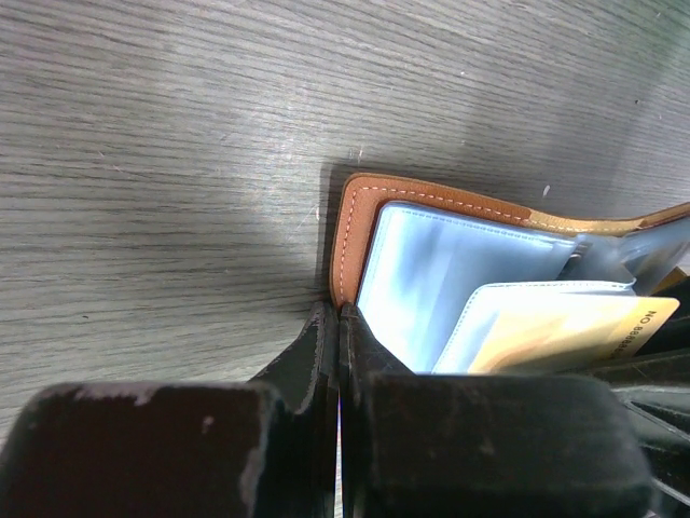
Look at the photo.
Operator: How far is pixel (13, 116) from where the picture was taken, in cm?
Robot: approximately 8.7 centimetres
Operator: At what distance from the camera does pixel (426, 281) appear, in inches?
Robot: approximately 5.8 inches
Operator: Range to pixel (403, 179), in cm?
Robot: approximately 13.4 centimetres
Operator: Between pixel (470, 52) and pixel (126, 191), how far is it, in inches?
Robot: approximately 4.4 inches
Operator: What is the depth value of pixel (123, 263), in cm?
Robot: approximately 11.1 centimetres
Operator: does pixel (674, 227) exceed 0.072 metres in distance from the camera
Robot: yes
